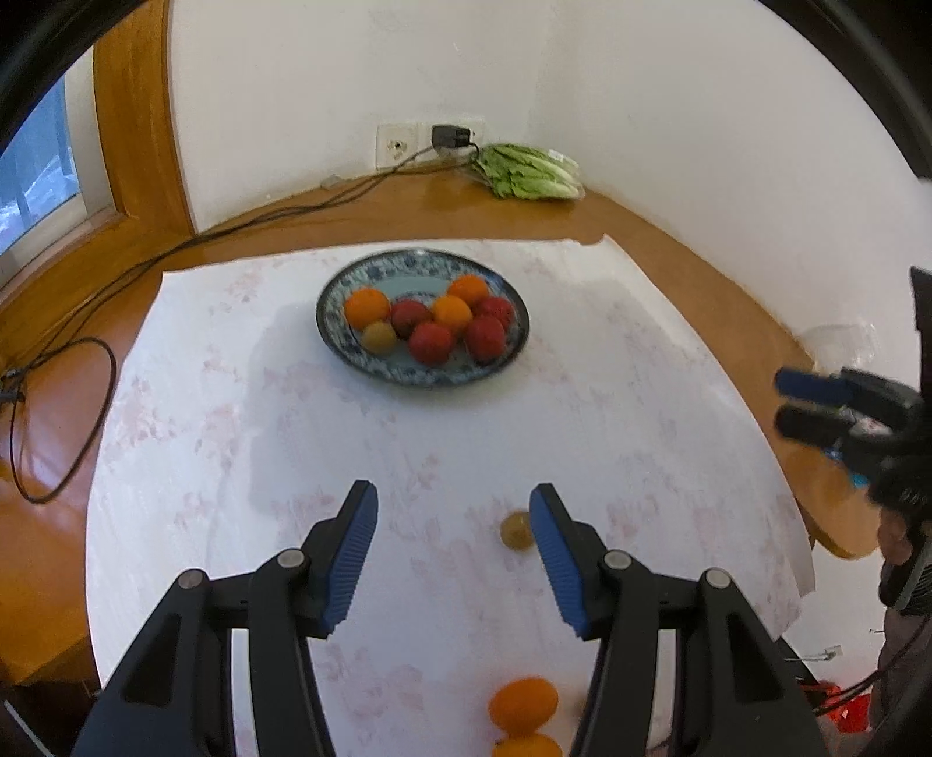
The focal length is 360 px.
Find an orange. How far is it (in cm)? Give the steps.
Pixel: (367, 306)
Opposite edges: (345, 316), (386, 298)
Apparent size = sqrt((386 - 345)^2 + (316 - 298)^2) = 45 px
Actual size ≈ 3.4 cm
Depth = focal length * actual size / apparent size = 360 * 3.4 / 45 = 27.2 cm
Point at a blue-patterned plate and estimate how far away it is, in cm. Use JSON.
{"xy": [406, 274], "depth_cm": 32.8}
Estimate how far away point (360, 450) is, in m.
0.221
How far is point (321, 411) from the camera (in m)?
0.234
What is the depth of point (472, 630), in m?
0.163
